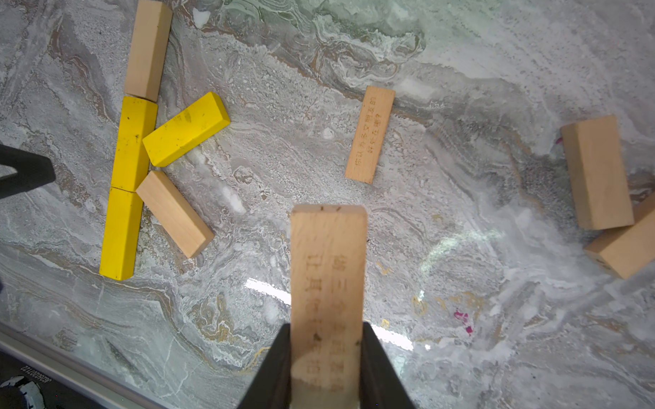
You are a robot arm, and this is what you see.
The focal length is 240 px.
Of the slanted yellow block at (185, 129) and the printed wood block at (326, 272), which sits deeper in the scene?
The slanted yellow block.

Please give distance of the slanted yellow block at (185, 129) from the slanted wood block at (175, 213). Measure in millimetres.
78 millimetres.

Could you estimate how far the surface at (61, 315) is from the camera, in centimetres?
28.9 centimetres.

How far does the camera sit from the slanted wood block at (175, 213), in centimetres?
23.8 centimetres.

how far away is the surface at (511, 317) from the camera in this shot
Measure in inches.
8.0 inches.

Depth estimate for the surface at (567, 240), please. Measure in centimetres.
19.5 centimetres.

